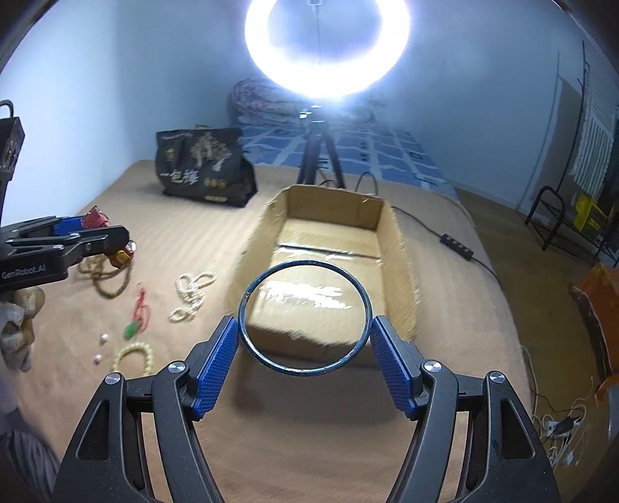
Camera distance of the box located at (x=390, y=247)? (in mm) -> around 307 mm
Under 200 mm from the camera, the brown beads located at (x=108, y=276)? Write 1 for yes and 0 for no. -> 0
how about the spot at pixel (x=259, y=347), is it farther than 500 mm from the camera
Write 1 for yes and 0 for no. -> 0
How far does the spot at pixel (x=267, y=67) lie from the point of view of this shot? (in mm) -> around 296 mm
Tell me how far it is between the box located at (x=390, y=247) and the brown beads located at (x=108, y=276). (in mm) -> around 428 mm
